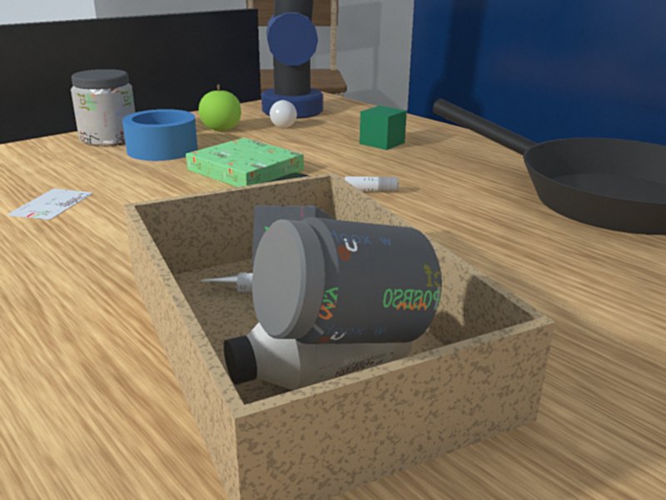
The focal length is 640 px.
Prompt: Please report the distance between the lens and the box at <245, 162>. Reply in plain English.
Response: Estimated at 81.2 centimetres.

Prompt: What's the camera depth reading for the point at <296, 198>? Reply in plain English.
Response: About 60.8 centimetres.

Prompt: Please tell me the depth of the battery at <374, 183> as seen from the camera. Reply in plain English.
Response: 77.7 centimetres from the camera.

